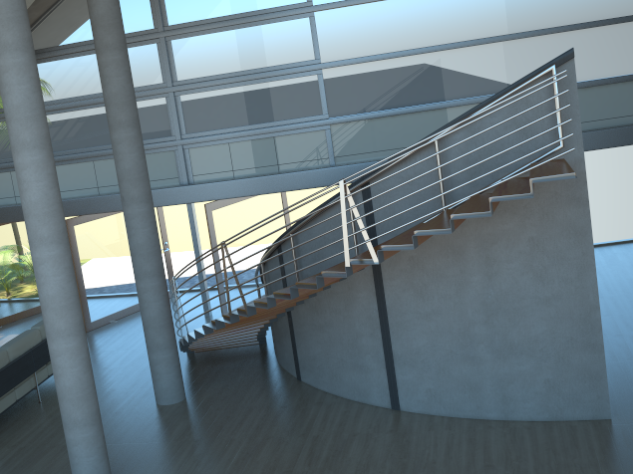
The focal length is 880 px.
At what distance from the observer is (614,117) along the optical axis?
13.9 meters

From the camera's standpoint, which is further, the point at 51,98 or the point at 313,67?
the point at 51,98

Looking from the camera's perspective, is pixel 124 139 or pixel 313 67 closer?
pixel 124 139

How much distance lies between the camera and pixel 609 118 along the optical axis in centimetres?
1390

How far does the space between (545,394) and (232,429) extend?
3372mm

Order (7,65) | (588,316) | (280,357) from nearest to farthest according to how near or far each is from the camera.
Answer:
(7,65), (588,316), (280,357)

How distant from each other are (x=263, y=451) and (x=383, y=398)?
1539 millimetres

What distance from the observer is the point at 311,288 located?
8.53 m

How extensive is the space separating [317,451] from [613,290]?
6.20m

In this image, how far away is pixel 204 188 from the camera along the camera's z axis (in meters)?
14.2

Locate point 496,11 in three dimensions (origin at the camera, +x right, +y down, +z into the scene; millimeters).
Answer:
(2743, -3448, 13601)

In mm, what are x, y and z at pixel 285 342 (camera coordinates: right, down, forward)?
(-403, 1348, 11430)

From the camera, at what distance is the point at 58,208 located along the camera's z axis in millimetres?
8308

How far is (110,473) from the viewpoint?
29.1 feet

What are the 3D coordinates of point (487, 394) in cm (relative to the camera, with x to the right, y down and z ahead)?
(174, 161, 929)

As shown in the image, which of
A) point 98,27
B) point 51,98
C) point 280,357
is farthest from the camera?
point 51,98

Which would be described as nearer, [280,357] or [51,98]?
[280,357]

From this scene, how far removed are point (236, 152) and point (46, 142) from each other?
6.26m

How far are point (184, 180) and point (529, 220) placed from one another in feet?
23.5

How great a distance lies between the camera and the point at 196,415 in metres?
10.5

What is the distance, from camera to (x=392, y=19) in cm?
1365

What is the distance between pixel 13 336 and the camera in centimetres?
1536

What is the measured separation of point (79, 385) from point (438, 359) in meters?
3.69
